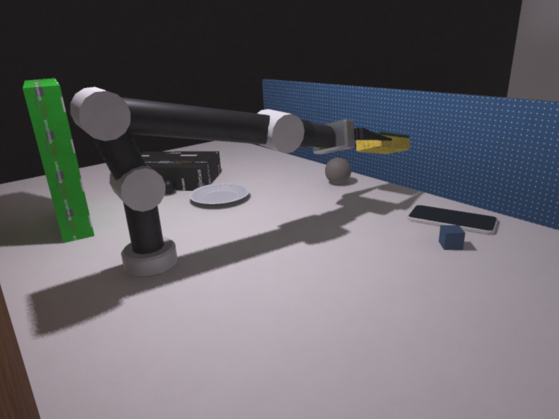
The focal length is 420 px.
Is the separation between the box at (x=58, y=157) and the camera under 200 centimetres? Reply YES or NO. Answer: YES
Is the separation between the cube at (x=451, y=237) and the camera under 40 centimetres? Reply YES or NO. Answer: NO
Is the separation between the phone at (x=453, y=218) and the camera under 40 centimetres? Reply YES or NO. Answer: NO
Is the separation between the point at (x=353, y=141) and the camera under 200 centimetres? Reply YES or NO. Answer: YES
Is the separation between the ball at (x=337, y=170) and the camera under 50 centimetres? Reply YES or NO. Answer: NO
